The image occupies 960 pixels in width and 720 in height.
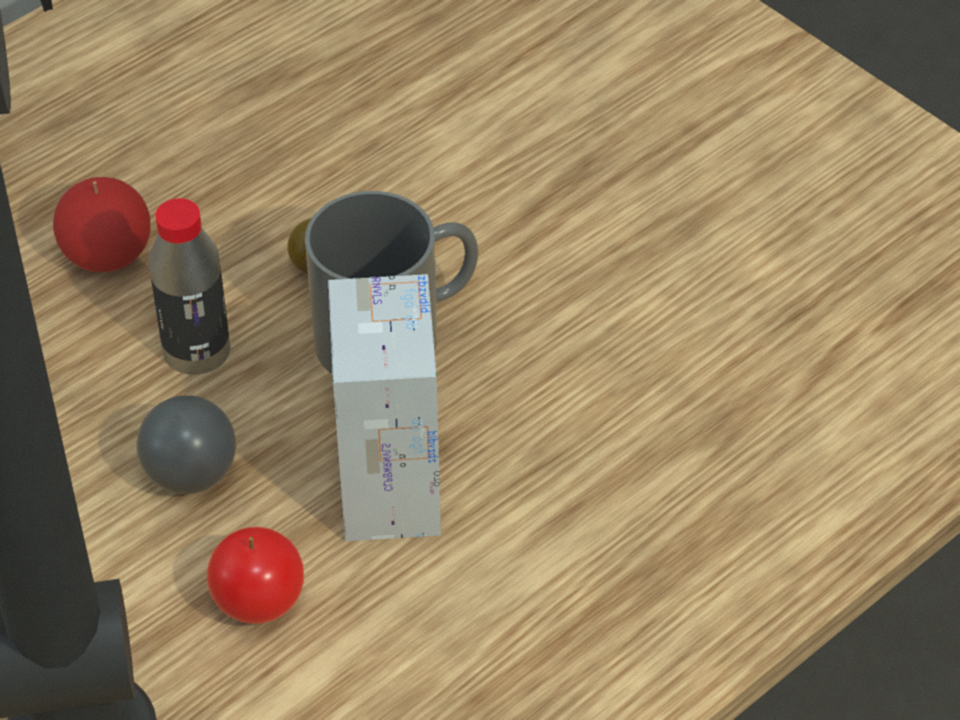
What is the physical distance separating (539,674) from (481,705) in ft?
0.143

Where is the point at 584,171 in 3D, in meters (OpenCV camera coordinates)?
(0.080, -0.144, 1.830)

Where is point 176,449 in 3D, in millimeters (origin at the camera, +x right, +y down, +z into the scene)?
(-200, 59, 1578)

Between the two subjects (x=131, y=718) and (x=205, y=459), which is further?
(x=205, y=459)

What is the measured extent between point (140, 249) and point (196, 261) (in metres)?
0.134

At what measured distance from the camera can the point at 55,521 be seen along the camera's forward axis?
1.261m

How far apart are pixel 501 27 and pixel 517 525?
506mm

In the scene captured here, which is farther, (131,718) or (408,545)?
(408,545)

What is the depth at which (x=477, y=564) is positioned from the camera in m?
1.586

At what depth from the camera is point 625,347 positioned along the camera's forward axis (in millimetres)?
1711

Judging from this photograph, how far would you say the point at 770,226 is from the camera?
1790 millimetres

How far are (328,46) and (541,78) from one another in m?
0.175

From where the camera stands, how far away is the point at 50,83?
6.226ft

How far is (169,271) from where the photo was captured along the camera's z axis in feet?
5.321

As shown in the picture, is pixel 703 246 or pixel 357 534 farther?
pixel 703 246

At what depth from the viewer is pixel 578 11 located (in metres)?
1.952

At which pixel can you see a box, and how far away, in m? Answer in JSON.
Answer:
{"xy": [385, 406], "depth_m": 1.496}

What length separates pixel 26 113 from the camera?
6.152 ft

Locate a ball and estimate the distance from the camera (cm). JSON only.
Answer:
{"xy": [186, 444], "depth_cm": 157.8}
